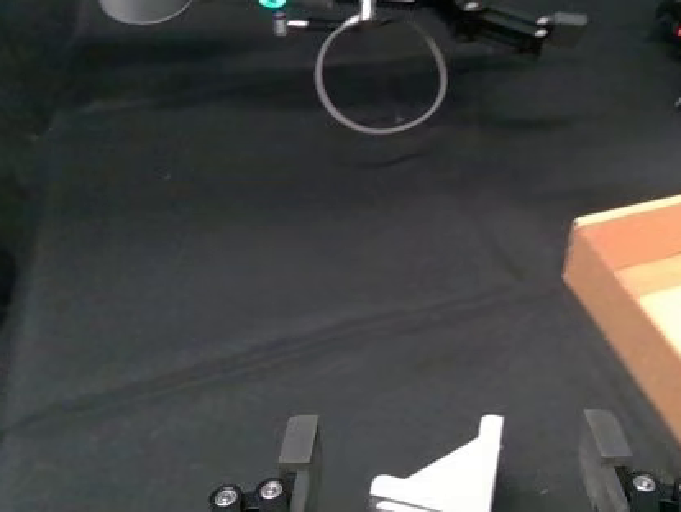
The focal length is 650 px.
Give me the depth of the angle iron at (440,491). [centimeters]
Its depth is about 21.9 cm.
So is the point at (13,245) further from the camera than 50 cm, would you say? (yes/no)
Yes
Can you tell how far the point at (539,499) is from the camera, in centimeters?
Looks like 25.0 cm.
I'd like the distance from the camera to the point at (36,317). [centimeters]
Estimated at 33.6 cm.
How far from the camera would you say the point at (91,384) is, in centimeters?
Its depth is about 30.4 cm.
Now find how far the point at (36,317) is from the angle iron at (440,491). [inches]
The distance is about 8.8 in.
